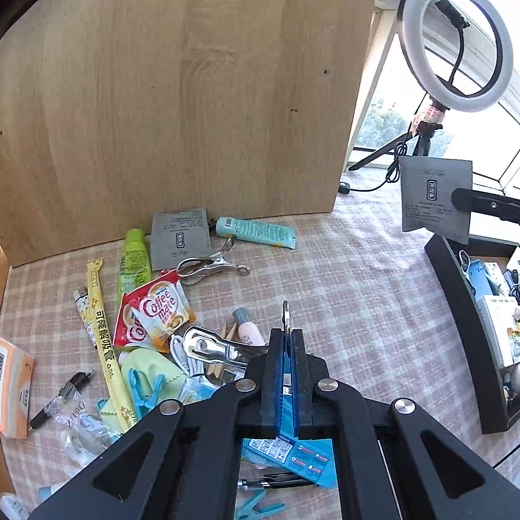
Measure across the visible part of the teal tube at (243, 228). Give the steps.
Actual size ≈ 10.6 cm
Edges: (215, 224), (295, 238)
Size in the image = √((295 − 215)² + (238 − 224)²) = 81 px
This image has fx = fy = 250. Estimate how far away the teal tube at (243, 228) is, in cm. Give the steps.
Depth = focal length × actual size / size in the image = 250 × 10.6 / 81 = 32.7 cm
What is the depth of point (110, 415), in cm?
14.9
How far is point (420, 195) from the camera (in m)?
0.192
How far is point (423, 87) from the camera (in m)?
0.242
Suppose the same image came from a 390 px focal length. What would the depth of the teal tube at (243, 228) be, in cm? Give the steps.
Depth = focal length × actual size / size in the image = 390 × 10.6 / 81 = 51.0 cm
